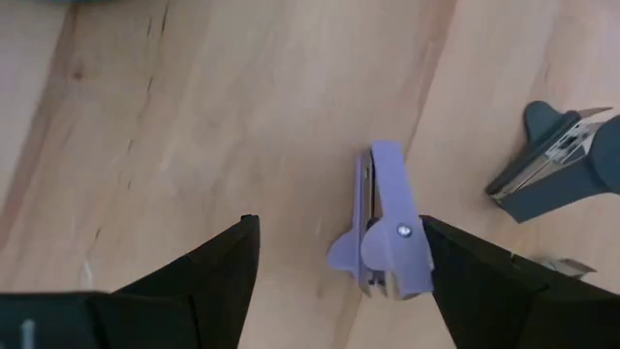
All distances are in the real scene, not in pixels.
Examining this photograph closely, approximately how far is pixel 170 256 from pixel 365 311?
83 mm

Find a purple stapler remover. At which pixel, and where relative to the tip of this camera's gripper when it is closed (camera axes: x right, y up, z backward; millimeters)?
[388, 231], offset (13, 3, 14)

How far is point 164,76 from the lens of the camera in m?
0.116

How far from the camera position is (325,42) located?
0.126 metres

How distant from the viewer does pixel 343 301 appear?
0.433ft

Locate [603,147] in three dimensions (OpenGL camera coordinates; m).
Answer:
(0.094, 0.010, -0.101)

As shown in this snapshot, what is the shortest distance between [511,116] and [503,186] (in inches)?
1.29

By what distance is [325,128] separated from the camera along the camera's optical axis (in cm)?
12.7

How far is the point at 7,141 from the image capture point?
0.358 ft

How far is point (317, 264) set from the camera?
12.9 cm

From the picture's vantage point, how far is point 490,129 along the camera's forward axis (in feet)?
0.460

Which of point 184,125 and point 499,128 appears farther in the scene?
point 499,128

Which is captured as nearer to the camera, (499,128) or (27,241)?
(27,241)

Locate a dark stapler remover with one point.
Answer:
(557,161)

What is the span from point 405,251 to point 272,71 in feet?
0.271

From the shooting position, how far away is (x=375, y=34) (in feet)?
0.425

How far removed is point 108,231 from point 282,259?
0.066 metres

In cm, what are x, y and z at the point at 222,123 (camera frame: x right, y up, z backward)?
(-3.5, 2.1, -12.1)
